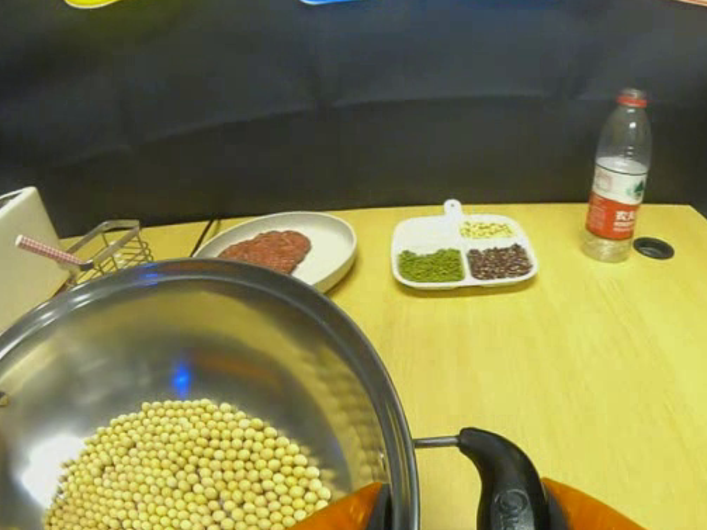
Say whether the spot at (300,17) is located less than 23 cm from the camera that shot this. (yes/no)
no
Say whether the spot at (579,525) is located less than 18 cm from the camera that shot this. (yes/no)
yes
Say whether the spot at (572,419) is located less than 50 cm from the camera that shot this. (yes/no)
yes
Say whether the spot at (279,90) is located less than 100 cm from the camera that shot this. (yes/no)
yes
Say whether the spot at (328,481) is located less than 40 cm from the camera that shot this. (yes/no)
yes
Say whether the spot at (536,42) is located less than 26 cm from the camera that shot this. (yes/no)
no
